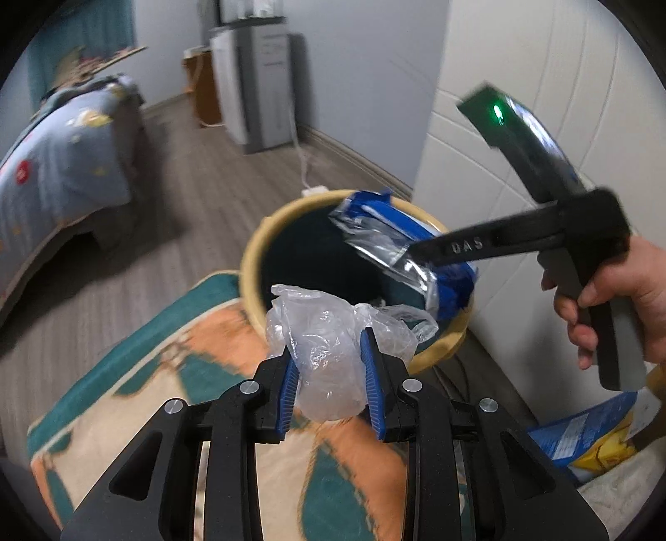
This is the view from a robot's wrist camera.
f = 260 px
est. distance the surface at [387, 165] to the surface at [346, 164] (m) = 0.199
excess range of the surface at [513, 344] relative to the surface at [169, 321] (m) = 0.160
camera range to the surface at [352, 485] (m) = 0.159
